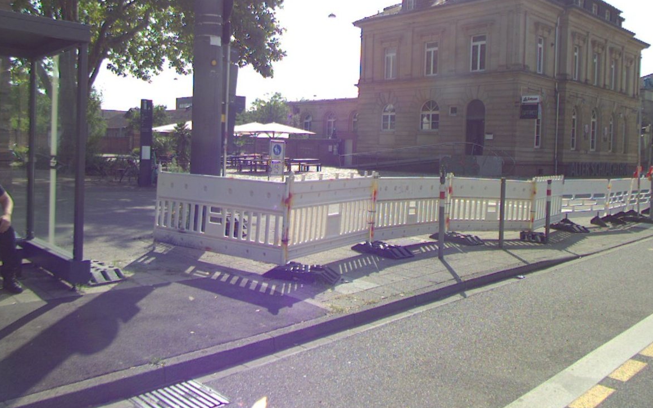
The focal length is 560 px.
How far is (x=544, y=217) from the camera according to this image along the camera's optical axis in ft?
37.7

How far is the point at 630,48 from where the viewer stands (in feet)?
147

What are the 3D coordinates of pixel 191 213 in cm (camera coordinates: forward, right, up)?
(712, -175, -12)

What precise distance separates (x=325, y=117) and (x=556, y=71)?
20969 millimetres

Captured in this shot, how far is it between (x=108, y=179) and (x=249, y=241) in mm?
13695

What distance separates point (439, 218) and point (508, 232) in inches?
83.4

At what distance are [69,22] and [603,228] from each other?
37.4 feet

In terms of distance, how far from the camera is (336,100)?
4944 cm

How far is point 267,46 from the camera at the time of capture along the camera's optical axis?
22026mm

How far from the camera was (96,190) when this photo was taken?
567 inches

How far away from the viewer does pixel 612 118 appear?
41.2 m

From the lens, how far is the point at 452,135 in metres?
35.5

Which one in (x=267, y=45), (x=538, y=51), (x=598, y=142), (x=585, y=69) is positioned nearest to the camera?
(x=267, y=45)

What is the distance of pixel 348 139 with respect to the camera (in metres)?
42.6

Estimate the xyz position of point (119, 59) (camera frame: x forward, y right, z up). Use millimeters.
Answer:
(28007, -10881, 7277)

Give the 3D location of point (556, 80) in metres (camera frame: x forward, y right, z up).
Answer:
(35.56, 14.22, 7.42)

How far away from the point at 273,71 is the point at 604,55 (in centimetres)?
2800

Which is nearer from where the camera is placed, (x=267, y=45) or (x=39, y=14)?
(x=39, y=14)

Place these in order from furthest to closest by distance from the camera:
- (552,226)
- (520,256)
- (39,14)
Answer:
(552,226) → (520,256) → (39,14)

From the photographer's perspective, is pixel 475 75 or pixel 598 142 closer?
pixel 475 75

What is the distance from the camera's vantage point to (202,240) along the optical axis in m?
7.06

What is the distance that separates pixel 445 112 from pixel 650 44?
22.7 meters

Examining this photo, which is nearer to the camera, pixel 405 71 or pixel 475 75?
pixel 475 75
